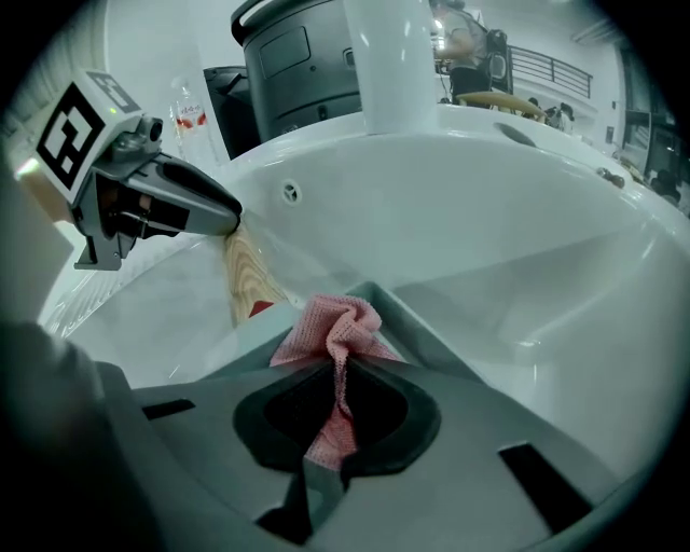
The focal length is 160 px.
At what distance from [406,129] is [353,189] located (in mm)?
54

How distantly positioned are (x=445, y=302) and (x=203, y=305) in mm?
254

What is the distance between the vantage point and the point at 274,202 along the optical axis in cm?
15.9

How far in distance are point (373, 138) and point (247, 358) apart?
6.45 inches

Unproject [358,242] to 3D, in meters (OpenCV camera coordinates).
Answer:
(0.013, -0.026, 0.135)

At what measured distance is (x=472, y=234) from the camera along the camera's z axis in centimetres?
8.5

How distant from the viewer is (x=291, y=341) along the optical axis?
0.351 feet

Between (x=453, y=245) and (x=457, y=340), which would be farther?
(x=457, y=340)

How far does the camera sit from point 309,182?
0.125m

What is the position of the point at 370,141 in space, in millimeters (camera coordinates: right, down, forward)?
(17, -83, 86)

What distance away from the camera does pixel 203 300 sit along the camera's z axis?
0.158m

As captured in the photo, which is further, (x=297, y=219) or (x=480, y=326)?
(x=297, y=219)

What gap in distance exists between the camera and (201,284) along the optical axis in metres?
0.159

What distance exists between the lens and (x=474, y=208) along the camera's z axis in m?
0.077

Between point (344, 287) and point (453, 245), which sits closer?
point (453, 245)

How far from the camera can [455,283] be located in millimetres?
109

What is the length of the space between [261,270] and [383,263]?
3.95 inches

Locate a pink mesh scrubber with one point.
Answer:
[333, 321]
